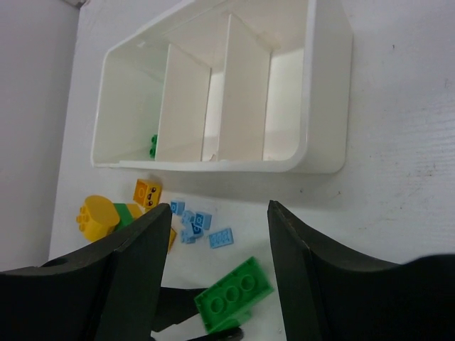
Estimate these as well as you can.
**Question:** Find the true width of the green brick at 225,305.
**Answer:** approx. 4.1 cm

**Question:** Quick one: the yellow-orange lego at 98,218 or the white three-compartment tray, which is farther out from the camera?
**Answer:** the yellow-orange lego

**Question:** What length does the green brick at 225,305 have?
**Answer:** approx. 6.5 cm

